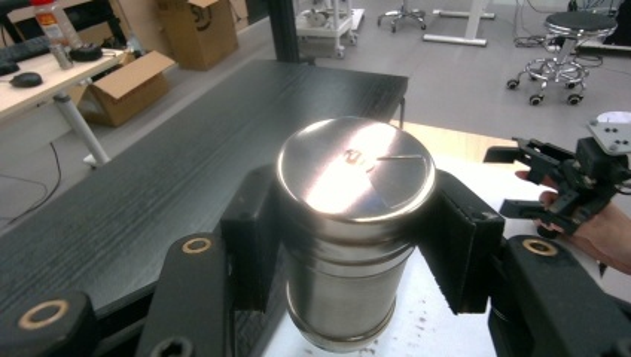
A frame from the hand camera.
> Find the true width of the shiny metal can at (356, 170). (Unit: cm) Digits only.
3.5
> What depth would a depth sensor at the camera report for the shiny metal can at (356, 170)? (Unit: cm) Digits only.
8.1
